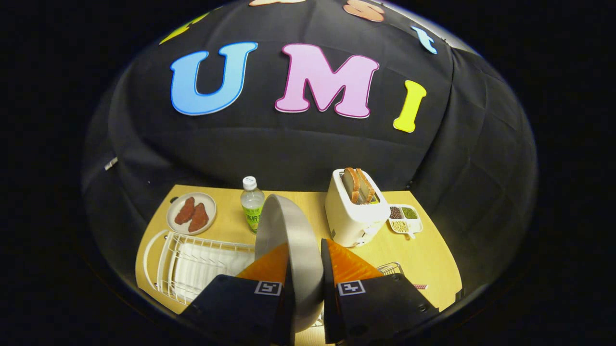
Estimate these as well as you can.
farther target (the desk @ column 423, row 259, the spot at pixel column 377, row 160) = The spot at pixel column 377, row 160
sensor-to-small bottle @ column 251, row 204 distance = 338 millimeters
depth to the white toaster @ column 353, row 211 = 344 millimeters
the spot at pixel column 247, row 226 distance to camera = 434 millimeters
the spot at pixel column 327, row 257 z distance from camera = 102 millimeters
